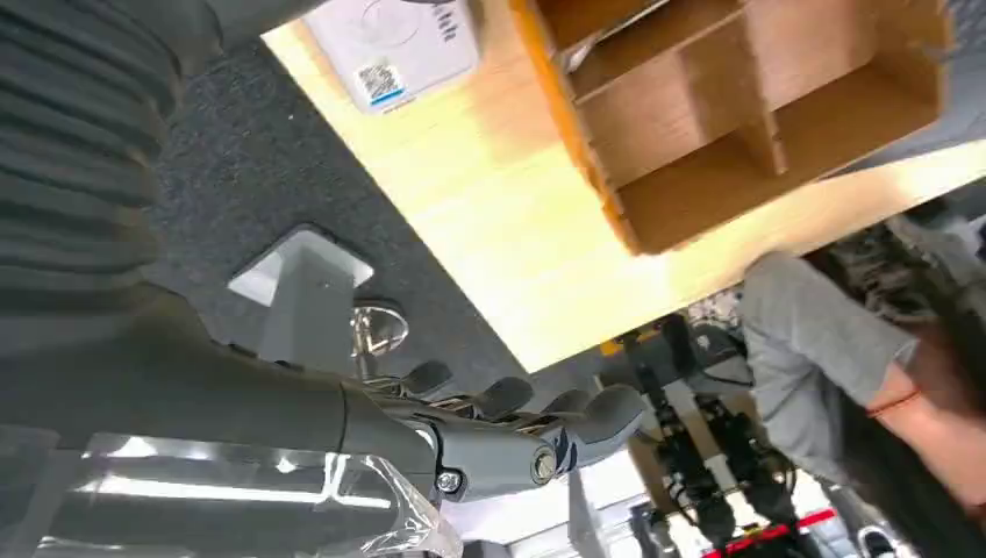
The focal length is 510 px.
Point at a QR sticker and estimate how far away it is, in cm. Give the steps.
Position in the image: (378, 74)
Edges: (373, 64), (388, 98)
Size in pixels = √((388 - 373)² + (98 - 64)²) = 37 px
Actual size ≈ 2.0 cm
Depth = focal length · actual size / size in pixels = 510 · 2.0 / 37 = 27.6 cm
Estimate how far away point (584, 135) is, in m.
0.286
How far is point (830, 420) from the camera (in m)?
0.644
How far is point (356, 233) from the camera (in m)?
1.399
